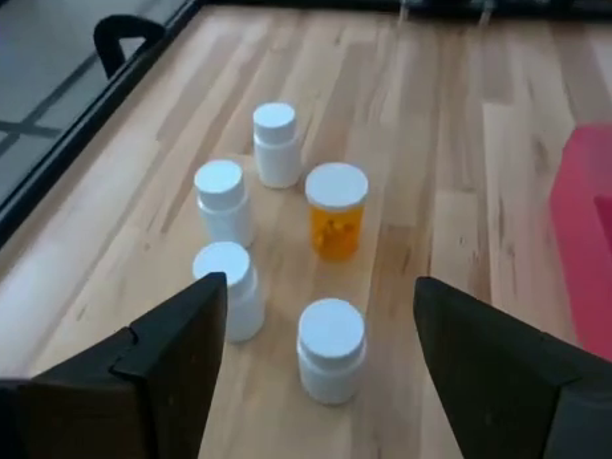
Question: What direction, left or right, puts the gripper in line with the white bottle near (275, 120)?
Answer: Left

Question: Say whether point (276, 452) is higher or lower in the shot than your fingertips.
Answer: Lower

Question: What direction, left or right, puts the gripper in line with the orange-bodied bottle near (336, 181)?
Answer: Right

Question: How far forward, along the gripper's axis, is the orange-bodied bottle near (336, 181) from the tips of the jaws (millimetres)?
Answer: 205 millimetres

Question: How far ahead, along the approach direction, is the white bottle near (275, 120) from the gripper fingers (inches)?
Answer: 10.5 inches

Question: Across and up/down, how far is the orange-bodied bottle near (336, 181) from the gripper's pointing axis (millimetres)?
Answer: Right 23 millimetres and down 21 millimetres

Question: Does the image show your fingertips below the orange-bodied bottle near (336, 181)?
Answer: Yes

